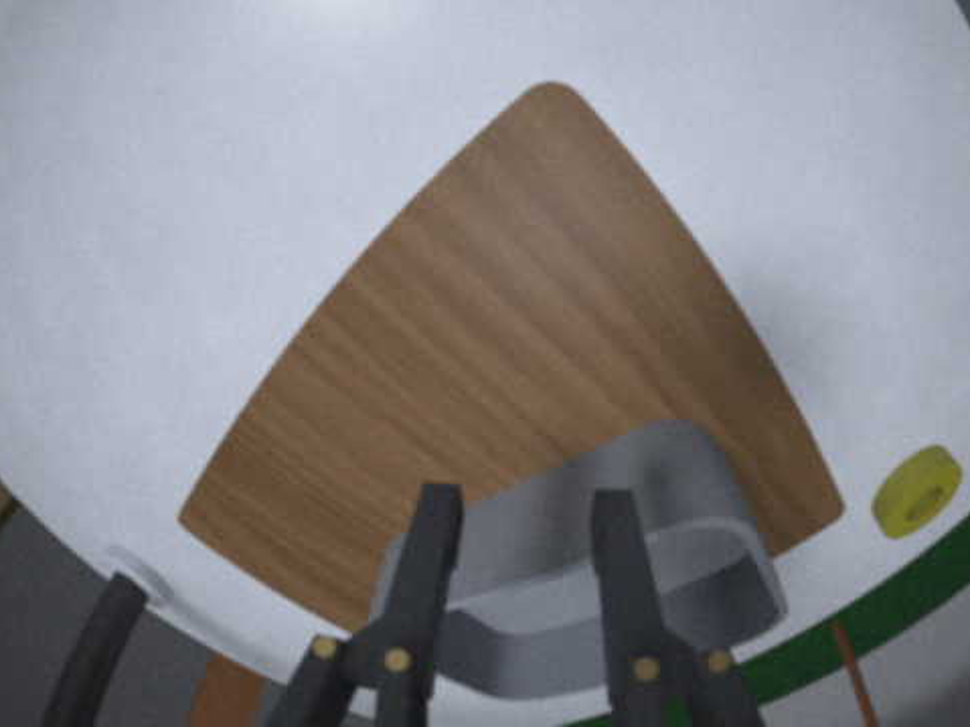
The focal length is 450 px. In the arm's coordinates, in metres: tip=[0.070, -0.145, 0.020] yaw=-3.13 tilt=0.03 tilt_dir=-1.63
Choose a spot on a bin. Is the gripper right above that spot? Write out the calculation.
Bin: pixel (555, 541)
Where the gripper would land: (531, 369)
Offset right in the picture ≈ 0.011 m
Offset up in the picture ≈ -0.053 m
Picture right, in the arm's axes = (cos(yaw), sin(yaw)) = (cos(-3.13), sin(-3.13)) = (-1.000, -0.012)
Picture up, in the arm's axes = (-sin(yaw), cos(yaw)) = (0.012, -1.000)
Move = offset right · picture right + offset up · picture up = 0.011 · (-1.000, -0.012) + (-0.053) · (0.012, -1.000) = (-0.012, 0.053) m
Goal = tip + move = (0.070, -0.145) + (-0.012, 0.053) = (0.058, -0.092) m
Length of the move = √((-0.012)² + 0.053²) = 0.054 m
Lined up (within 0.02 m)? 0.054 ≥ 0.02, so no
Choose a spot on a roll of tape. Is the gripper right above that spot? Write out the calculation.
Roll of tape: pixel (910, 485)
Where the gripper would land: (531, 369)
Offset right in the picture ≈ 0.227 m
Offset up in the picture ≈ -0.064 m
Picture right, in the arm's axes = (cos(yaw), sin(yaw)) = (cos(-3.13), sin(-3.13)) = (-1.000, -0.012)
Picture up, in the arm's axes = (-sin(yaw), cos(yaw)) = (0.012, -1.000)
Move = offset right · picture right + offset up · picture up = 0.227 · (-1.000, -0.012) + (-0.064) · (0.012, -1.000) = (-0.228, 0.061) m
Goal = tip + move = (0.070, -0.145) + (-0.228, 0.061) = (-0.158, -0.084) m
Length of the move = √((-0.228)² + 0.061²) = 0.236 m
Lined up (within 0.02 m)? 0.236 ≥ 0.02, so no
